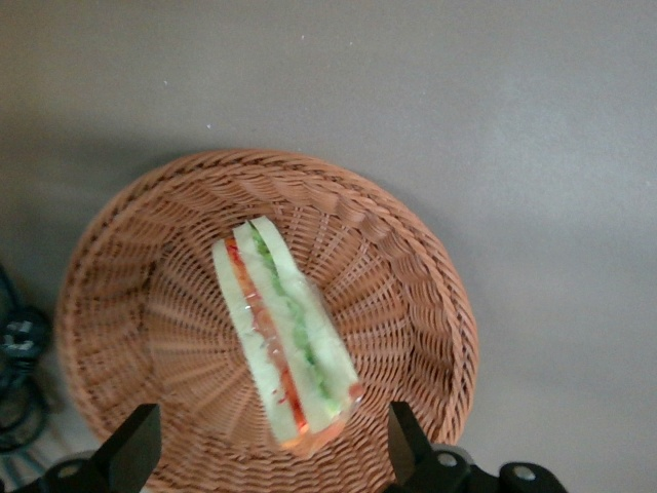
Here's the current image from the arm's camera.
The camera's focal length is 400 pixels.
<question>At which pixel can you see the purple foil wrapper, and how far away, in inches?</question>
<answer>The camera can't see the purple foil wrapper from here.</answer>
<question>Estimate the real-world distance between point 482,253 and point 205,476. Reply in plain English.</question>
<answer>That's roughly 11.1in.</answer>
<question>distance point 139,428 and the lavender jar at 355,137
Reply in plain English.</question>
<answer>I'd need a view that shows the lavender jar, and this one doesn't.</answer>
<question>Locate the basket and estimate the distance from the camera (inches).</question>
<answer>114,278, 11.4in</answer>
